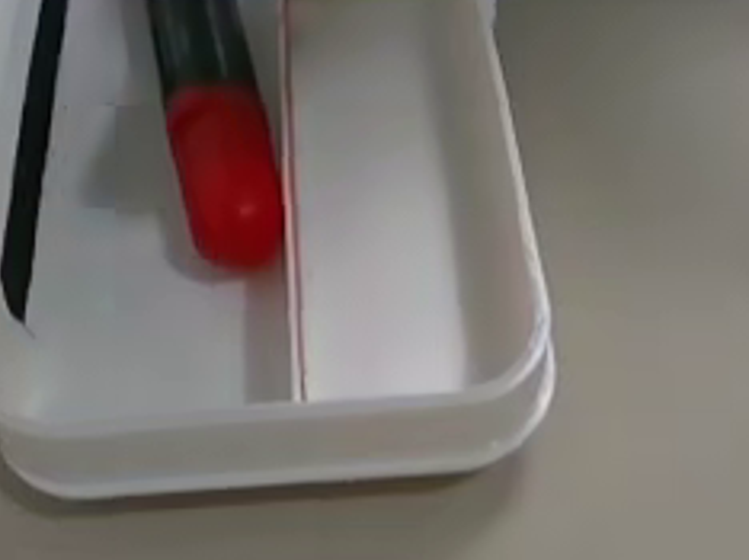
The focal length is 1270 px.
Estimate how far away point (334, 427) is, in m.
0.172
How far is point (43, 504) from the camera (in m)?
0.195
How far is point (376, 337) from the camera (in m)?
0.202
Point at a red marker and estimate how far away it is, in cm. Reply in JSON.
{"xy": [193, 46], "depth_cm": 22.6}
